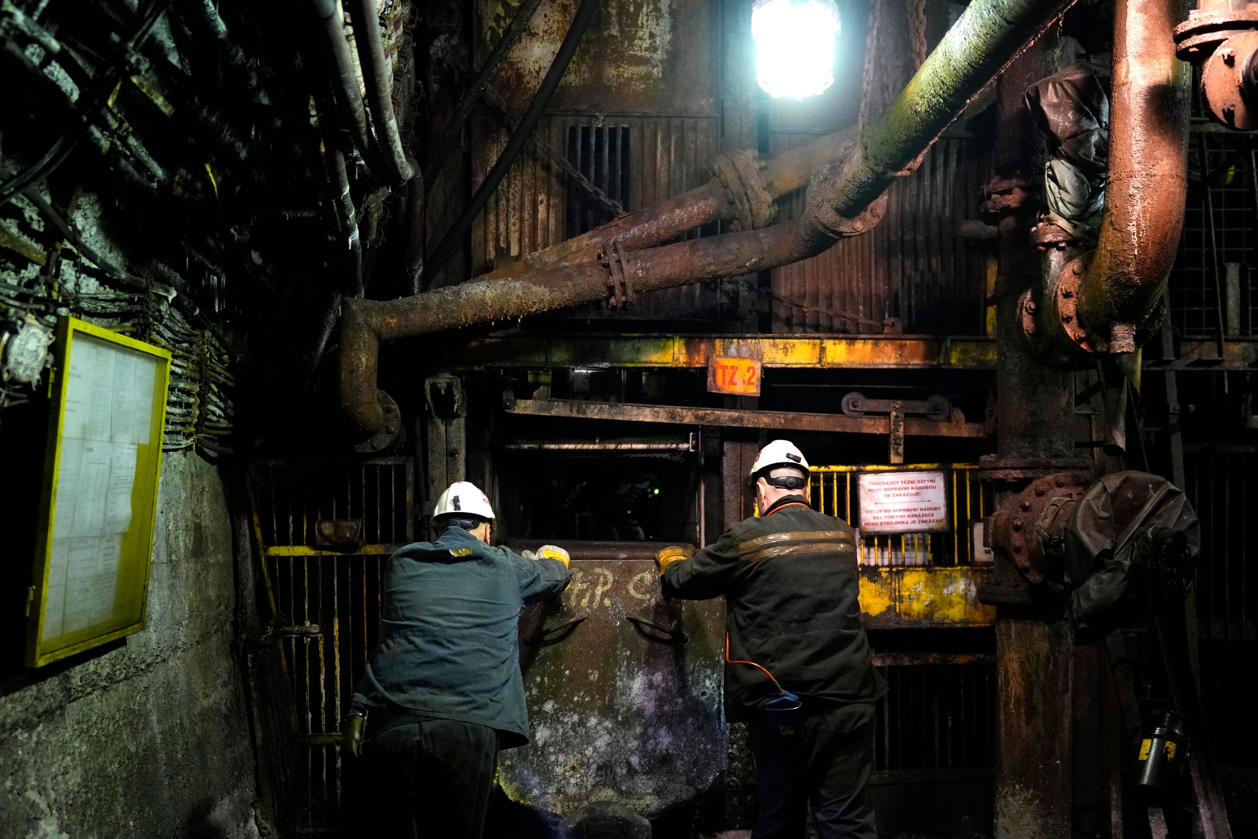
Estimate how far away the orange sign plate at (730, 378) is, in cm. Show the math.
Edge pixels: (707, 375), (761, 375)
Actual size: about 35.4 cm
Size in the image = 761 - 707 = 54 px
Focal length: about 980 px
Depth = focal length * actual size / size in the image = 980 * 35.4 / 54 = 642.4 cm
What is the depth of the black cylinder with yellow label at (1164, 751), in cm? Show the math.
Edge pixels: (1171, 711), (1155, 790)
Actual size: about 40.0 cm
Size in the image = sqrt((1171 - 1155)^2 + (790 - 711)^2) = 81 px
Depth = focal length * actual size / size in the image = 980 * 40.0 / 81 = 484.0 cm
